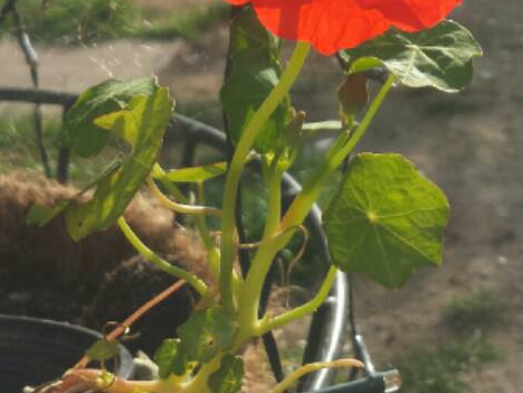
[INFO] true width of the green stem at x=241, y=162 (cm): 0.3
[INFO] longest extent of the nasturtium leaf at x=133, y=166 (cm): 3.5
[INFO] the green stem at x=241, y=162 range from camera (cm): 44.1
[INFO] lens-to-nasturtium leaf at x=133, y=166 distance (cm): 43.1
